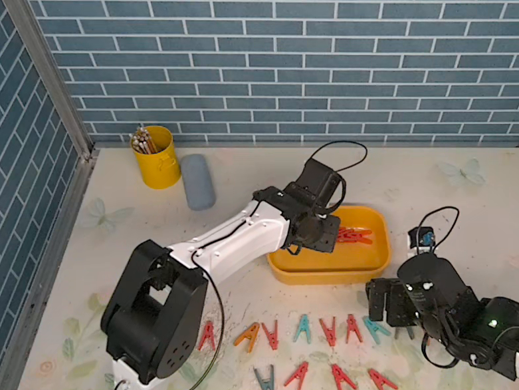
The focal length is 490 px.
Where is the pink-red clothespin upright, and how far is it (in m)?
(351, 325), 0.917 m
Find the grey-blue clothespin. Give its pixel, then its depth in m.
(267, 385), 0.849 m
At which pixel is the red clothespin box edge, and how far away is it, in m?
(379, 381), 0.859 m
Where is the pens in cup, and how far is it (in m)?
(141, 142), 0.997 m
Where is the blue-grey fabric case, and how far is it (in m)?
(197, 180), 1.129 m
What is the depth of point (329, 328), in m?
0.924
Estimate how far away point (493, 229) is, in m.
1.080
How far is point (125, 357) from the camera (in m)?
0.568
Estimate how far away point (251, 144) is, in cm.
127.6
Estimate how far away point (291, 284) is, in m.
0.990
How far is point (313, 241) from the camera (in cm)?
83.2
